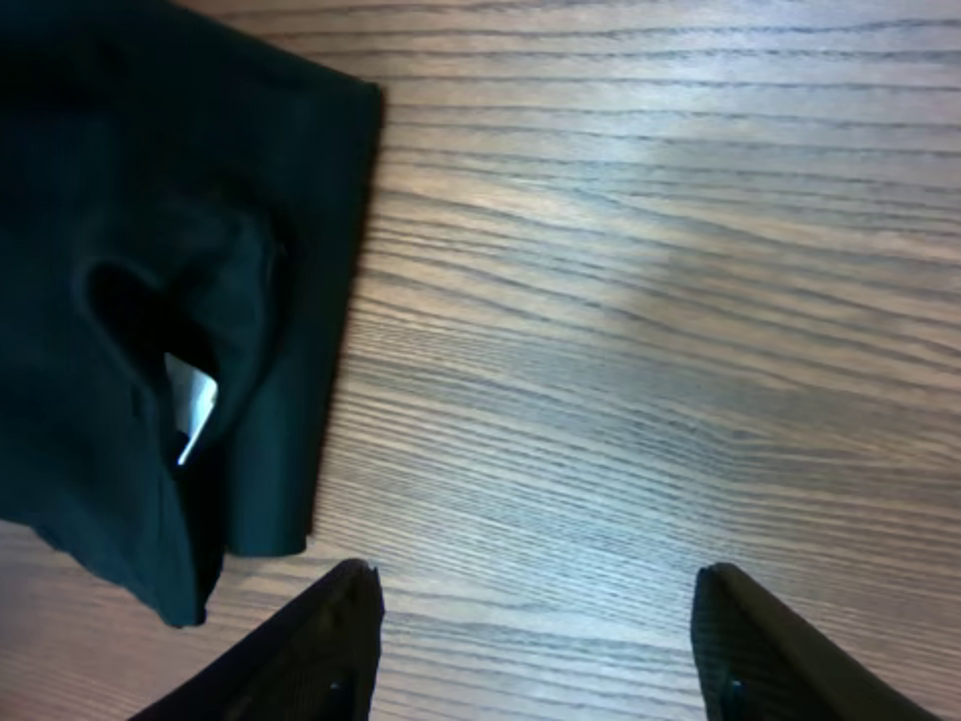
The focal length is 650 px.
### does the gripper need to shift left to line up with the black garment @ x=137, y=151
Yes

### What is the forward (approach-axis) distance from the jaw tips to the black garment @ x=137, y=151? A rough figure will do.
Close to 167 millimetres.

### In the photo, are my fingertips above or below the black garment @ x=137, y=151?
In the photo, the fingertips are below the black garment @ x=137, y=151.

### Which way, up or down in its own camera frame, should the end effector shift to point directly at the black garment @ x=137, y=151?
Looks like up.

